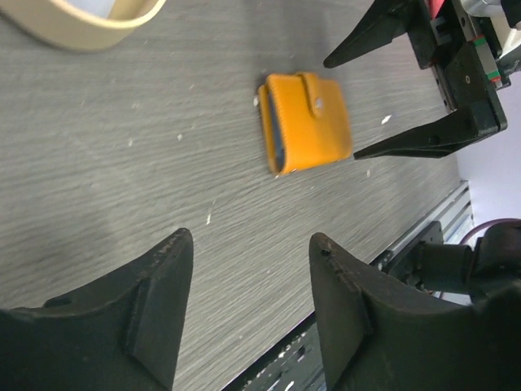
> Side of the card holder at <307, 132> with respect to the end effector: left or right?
I'd say right.
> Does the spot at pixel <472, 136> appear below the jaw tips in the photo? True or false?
False.
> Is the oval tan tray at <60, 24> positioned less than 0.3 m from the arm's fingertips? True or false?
true
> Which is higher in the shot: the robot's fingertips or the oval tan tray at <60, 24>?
The oval tan tray at <60, 24> is higher in the shot.
